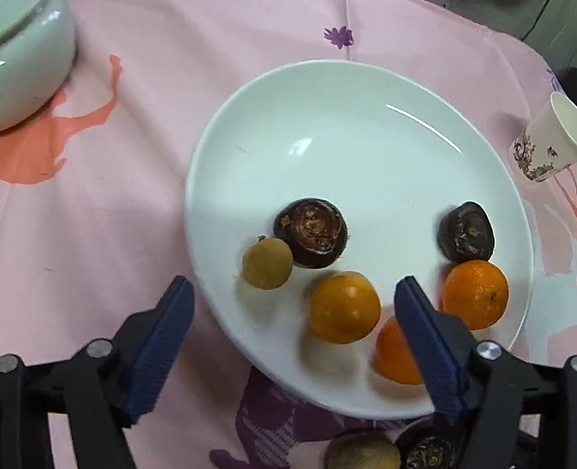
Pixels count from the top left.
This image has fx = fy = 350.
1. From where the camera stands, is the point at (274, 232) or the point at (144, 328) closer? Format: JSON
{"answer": "point at (144, 328)"}
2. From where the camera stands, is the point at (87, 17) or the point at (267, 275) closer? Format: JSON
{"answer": "point at (267, 275)"}
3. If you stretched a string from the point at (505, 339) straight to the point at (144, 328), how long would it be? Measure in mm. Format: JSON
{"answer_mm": 220}
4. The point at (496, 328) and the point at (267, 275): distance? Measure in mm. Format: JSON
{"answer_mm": 166}
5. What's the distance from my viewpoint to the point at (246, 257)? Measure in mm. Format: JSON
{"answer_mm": 185}
